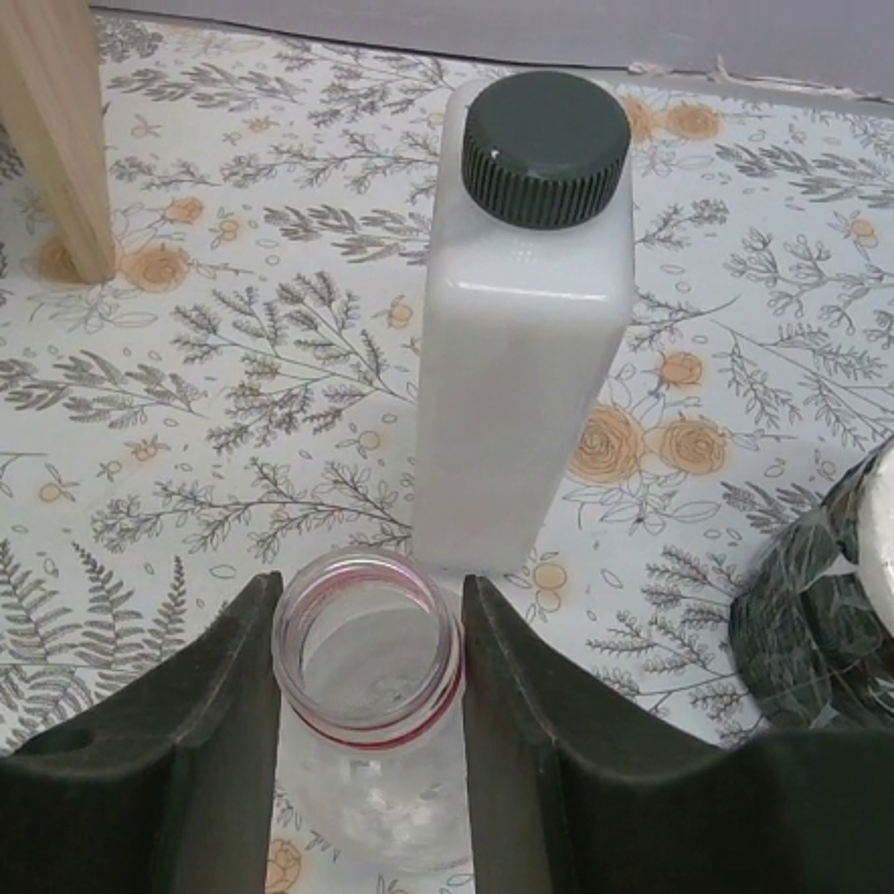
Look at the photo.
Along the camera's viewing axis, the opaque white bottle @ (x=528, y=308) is 17.0 cm out.
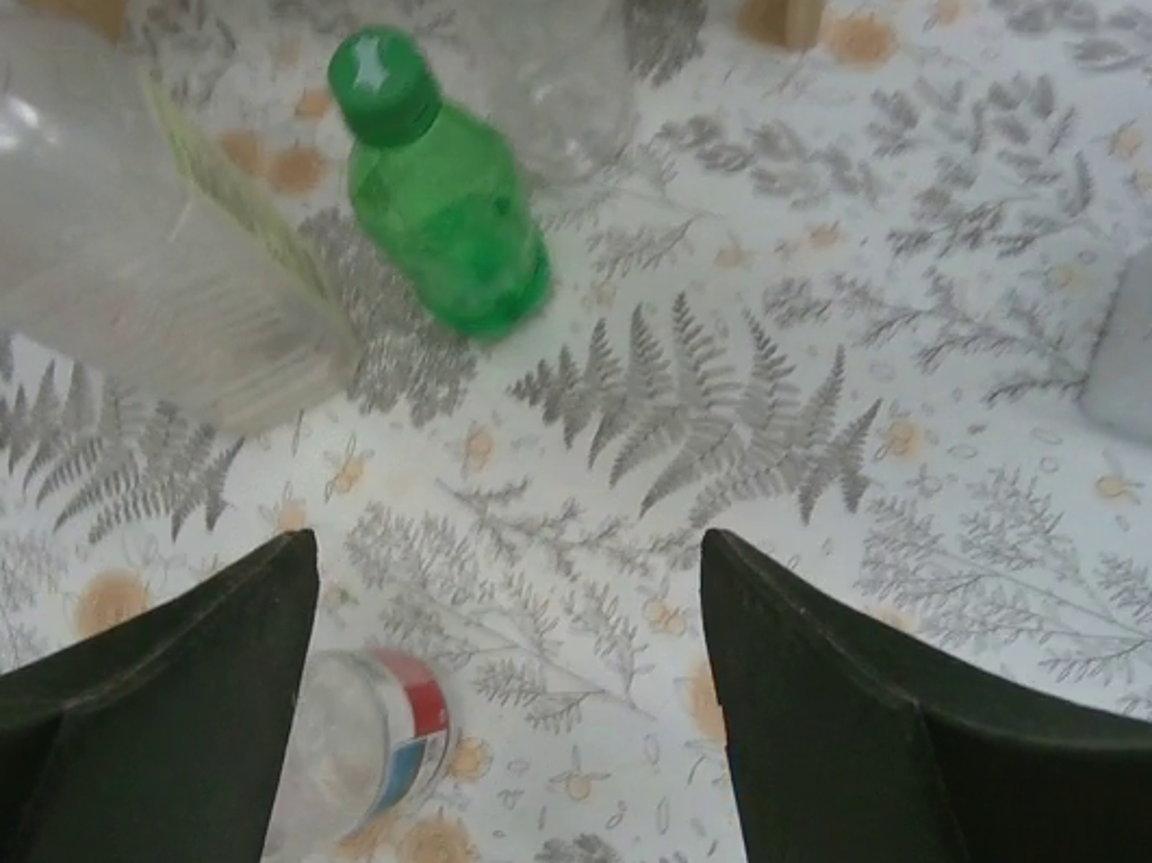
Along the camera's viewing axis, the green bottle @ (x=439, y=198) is 28.8 cm out.
